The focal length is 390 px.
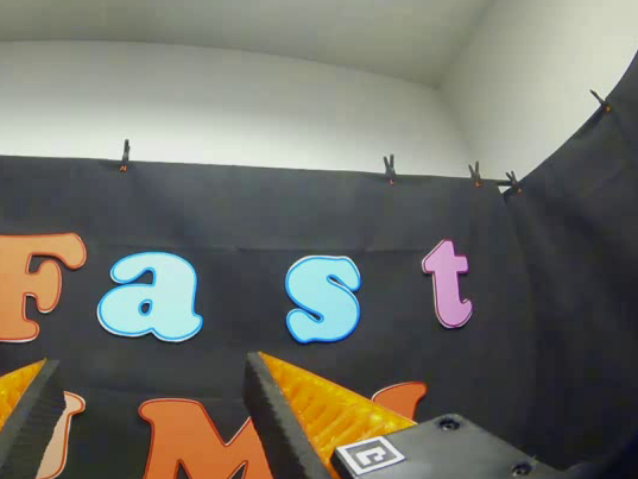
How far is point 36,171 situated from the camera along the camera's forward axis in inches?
25.20

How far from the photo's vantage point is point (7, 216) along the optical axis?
22.46 inches

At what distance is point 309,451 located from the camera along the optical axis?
91mm

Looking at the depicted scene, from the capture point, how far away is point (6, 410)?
3.21 inches

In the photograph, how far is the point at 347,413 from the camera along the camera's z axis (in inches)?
4.19

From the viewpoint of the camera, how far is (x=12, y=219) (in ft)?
1.89
